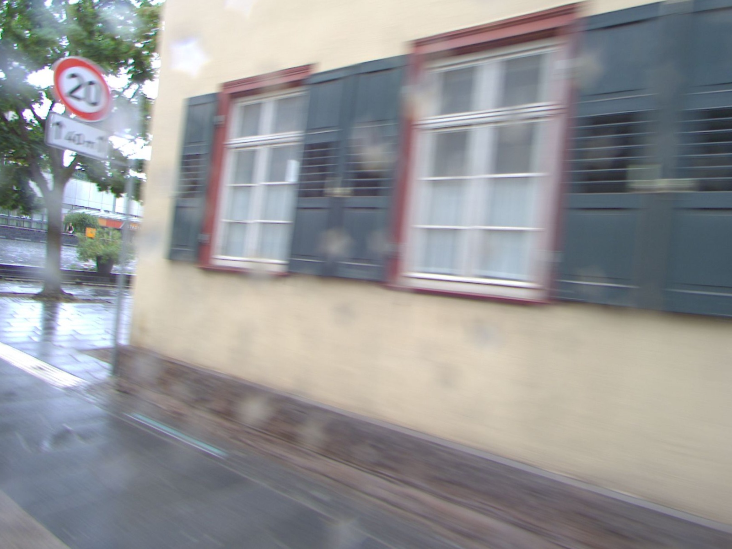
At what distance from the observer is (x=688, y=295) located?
2.14 metres

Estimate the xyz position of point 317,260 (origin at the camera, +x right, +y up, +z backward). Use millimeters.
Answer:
(-357, 97, -3335)

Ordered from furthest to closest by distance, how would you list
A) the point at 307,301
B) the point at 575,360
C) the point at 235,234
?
1. the point at 235,234
2. the point at 307,301
3. the point at 575,360

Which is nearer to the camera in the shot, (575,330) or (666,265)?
(666,265)

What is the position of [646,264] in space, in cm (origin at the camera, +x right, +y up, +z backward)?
(138, 5, -223)

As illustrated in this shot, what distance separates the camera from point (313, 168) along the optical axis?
340 cm

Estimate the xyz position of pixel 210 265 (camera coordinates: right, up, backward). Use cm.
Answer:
(-141, 8, -407)

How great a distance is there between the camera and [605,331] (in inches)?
93.5

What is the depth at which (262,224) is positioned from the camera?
152 inches

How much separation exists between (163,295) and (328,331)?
6.48 ft

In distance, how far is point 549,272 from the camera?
2530 millimetres

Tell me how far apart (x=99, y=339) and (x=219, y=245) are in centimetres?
399

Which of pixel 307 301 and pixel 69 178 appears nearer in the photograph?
pixel 307 301

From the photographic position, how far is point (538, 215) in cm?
269

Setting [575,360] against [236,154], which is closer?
[575,360]

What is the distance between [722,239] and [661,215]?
10.6 inches

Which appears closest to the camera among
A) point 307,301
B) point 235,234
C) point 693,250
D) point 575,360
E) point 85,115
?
point 693,250

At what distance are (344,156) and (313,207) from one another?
0.42 meters

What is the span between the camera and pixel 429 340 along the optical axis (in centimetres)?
287

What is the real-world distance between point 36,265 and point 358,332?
52.8ft

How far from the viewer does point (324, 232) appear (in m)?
3.29

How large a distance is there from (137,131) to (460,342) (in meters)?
4.09

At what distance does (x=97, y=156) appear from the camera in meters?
4.68
